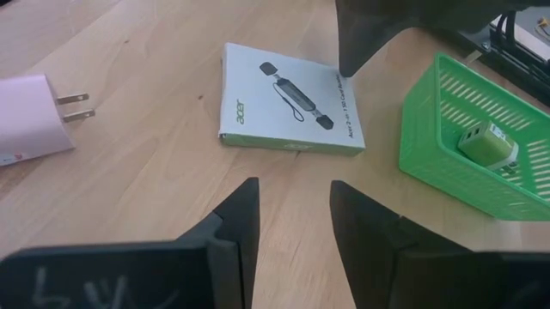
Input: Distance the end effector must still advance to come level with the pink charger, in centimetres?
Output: roughly 3.9 cm
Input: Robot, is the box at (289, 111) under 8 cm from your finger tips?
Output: no
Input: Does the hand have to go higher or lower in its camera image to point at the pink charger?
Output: up
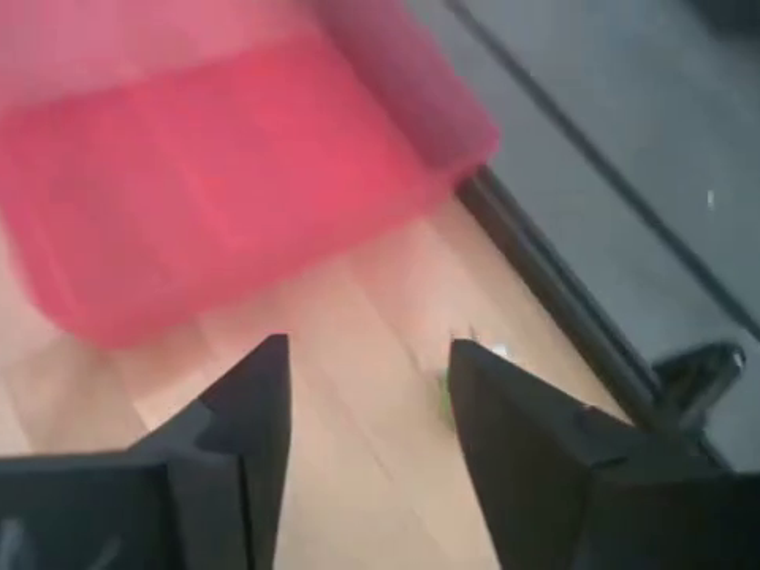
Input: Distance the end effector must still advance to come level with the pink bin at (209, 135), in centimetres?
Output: roughly 24.8 cm
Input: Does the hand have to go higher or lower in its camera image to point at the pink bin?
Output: up
